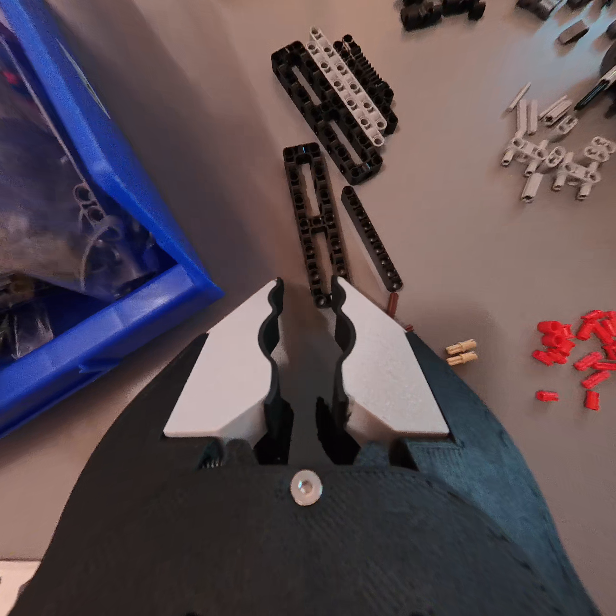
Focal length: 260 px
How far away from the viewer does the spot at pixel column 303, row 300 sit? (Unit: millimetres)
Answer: The distance from the camera to the spot at pixel column 303, row 300 is 160 millimetres.
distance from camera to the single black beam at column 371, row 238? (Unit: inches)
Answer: The distance between the lens and the single black beam at column 371, row 238 is 6 inches.
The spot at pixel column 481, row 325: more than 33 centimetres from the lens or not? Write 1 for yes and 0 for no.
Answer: 0
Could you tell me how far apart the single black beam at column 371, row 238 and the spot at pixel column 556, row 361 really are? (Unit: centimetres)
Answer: In the real scene, the single black beam at column 371, row 238 and the spot at pixel column 556, row 361 are separated by 13 centimetres, point to point.
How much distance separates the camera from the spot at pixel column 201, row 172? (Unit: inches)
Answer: From the viewpoint of this photo, the spot at pixel column 201, row 172 is 7 inches away.
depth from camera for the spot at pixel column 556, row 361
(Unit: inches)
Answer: The camera is separated from the spot at pixel column 556, row 361 by 6 inches.
